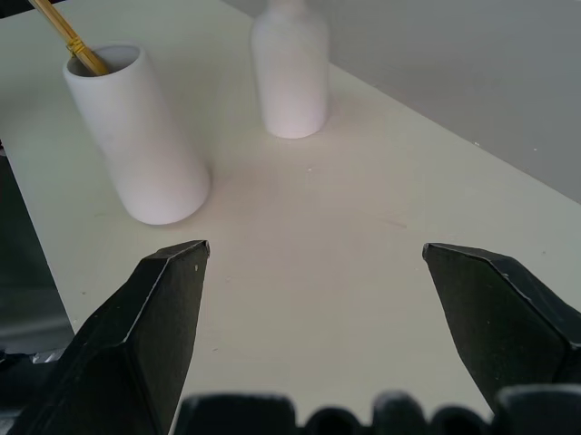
(1) Which of pixel (172,264) or pixel (25,177) is the shorter distance from the camera?
Solution: That's pixel (172,264).
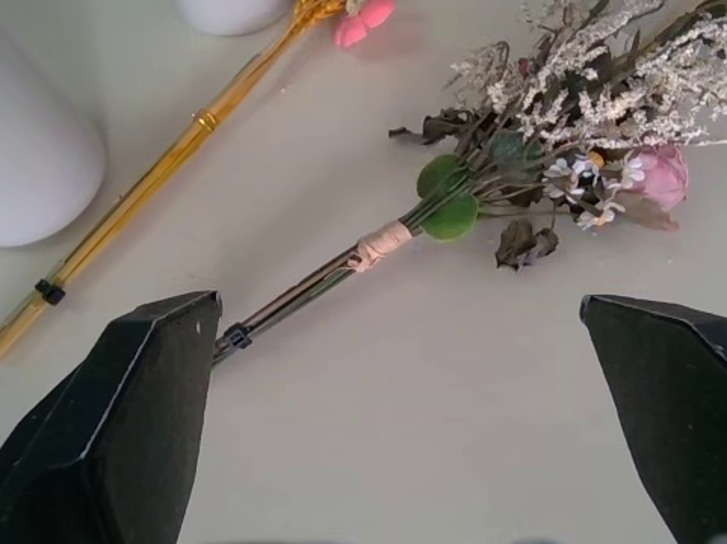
(2) Which of pixel (268,254) or pixel (300,58) is the shorter distance from the camera?
Solution: That's pixel (268,254).
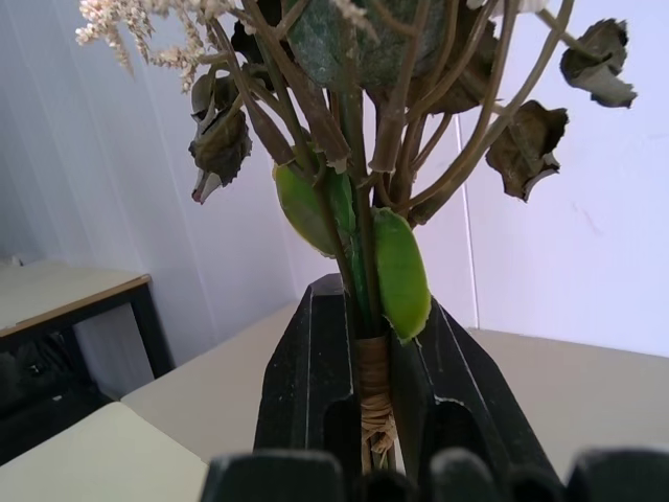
(3) Which of pixel (286,408) or pixel (479,145) is the shorter distance from the camera?
Solution: That's pixel (286,408).
